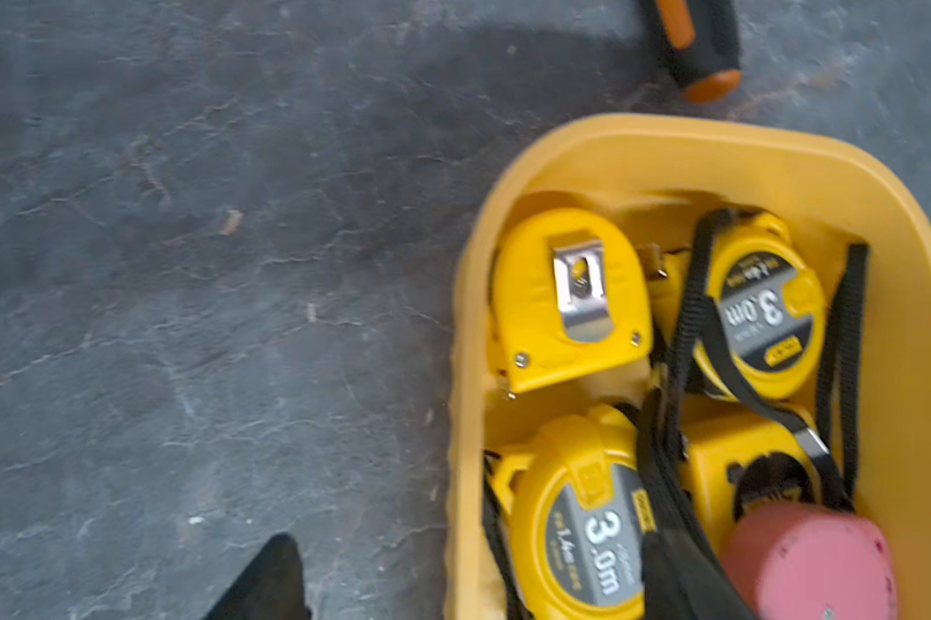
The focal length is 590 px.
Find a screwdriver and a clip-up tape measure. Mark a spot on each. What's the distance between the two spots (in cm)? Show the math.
Screwdriver: pixel (690, 17), depth: about 22.2 cm
Clip-up tape measure: pixel (566, 483), depth: about 18.7 cm
Difference across the image: about 15.9 cm
Depth difference = 22.2 - 18.7 = 3.5 cm
Distance = sqrt(difference across the image^2 + depth difference^2) = sqrt(15.9^2 + 3.5^2) = 16.3 cm
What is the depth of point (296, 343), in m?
0.201
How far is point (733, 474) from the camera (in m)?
0.204
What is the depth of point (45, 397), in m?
0.180
